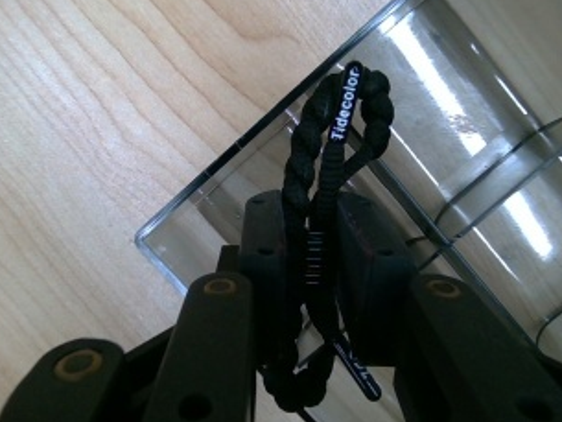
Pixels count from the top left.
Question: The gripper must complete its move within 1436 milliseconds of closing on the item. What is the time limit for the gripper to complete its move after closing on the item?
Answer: The time limit is 1436 milliseconds.

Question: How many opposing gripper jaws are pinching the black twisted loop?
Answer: Two

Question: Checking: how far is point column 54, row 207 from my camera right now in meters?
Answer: 0.144

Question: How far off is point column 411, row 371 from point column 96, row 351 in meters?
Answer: 0.052

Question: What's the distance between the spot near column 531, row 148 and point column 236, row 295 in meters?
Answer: 0.122

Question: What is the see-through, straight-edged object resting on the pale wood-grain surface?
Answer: Tray

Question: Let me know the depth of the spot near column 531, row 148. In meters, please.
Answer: 0.138

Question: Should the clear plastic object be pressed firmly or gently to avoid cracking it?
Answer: Gently

